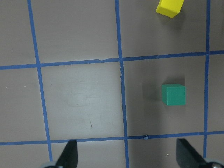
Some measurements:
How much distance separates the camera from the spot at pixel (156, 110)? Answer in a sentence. The depth of the spot at pixel (156, 110) is 48.1cm.
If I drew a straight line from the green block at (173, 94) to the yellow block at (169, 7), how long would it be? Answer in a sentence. The estimated distance from the yellow block at (169, 7) to the green block at (173, 94) is 21.5cm.
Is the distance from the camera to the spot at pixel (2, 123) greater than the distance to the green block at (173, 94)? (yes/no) Yes
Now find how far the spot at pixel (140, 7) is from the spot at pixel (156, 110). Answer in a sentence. The estimated distance from the spot at pixel (140, 7) to the spot at pixel (156, 110) is 29.2cm.
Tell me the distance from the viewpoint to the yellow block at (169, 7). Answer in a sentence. From where the picture was taken, the yellow block at (169, 7) is about 39.0cm away.
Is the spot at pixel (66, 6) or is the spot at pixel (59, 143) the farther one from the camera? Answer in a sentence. In this photo, of the spot at pixel (66, 6) and the spot at pixel (59, 143), the more distant one is the spot at pixel (59, 143).
